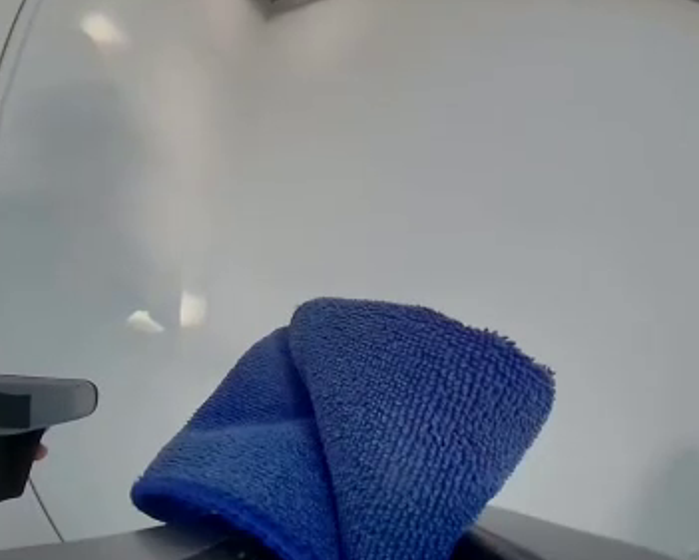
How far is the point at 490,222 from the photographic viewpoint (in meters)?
0.772

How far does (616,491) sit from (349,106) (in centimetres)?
143.3

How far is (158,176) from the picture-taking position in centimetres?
76.5

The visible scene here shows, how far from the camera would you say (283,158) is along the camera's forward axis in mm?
1027

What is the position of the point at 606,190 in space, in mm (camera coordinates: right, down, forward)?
(686, -281, 673)

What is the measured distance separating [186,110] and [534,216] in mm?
1050

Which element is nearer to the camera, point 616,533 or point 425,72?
point 616,533

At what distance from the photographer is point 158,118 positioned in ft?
2.461

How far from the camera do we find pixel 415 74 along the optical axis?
3.012ft

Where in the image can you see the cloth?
[363,469]

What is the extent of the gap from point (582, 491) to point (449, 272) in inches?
28.83

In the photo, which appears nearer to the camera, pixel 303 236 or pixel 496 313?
pixel 496 313

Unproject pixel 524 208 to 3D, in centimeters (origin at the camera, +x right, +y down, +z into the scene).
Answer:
(46.2, -20.9, 74.6)

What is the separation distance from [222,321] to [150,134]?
56.7 cm

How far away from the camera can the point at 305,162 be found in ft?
3.263

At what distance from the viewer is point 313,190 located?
967 mm

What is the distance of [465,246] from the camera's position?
78.5 cm
